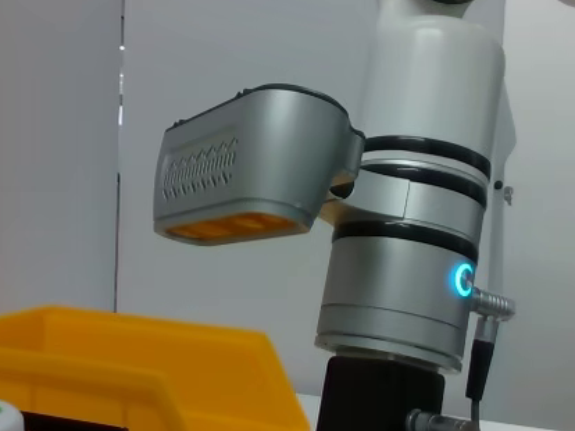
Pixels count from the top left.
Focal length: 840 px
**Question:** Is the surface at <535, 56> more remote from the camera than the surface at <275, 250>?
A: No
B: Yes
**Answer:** B

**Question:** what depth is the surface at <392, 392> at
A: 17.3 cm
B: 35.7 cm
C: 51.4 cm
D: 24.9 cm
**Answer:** B

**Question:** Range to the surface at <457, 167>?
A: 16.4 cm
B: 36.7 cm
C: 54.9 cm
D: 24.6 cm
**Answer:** B

